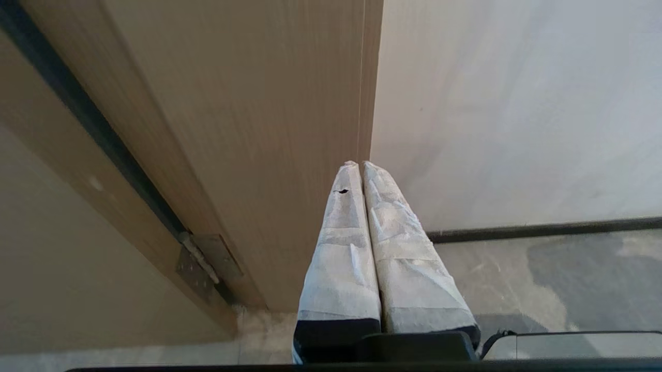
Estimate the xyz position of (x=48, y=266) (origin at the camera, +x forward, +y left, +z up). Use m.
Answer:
(0.413, 0.347, -0.093)

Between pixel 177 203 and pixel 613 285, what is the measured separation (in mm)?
934

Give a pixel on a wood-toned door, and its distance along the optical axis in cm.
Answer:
(248, 128), 33.0 cm

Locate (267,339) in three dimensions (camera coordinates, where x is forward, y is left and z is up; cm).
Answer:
(72.3, 13.8, -31.7)

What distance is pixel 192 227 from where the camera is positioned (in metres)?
0.483

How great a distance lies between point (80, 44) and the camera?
0.270 meters

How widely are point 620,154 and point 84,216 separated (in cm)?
85.7

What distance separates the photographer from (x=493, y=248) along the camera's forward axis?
0.840 meters

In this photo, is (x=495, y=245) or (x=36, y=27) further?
(x=495, y=245)

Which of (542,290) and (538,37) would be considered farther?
(542,290)

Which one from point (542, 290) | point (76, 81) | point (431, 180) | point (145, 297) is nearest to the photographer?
point (76, 81)

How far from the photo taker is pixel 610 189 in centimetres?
73.1

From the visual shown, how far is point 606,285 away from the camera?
773 millimetres

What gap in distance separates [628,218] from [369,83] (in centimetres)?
92.8

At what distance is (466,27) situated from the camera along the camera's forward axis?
42.1 centimetres

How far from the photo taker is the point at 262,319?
0.747m

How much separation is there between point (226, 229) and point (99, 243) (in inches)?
5.88

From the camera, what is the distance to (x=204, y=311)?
1.874ft
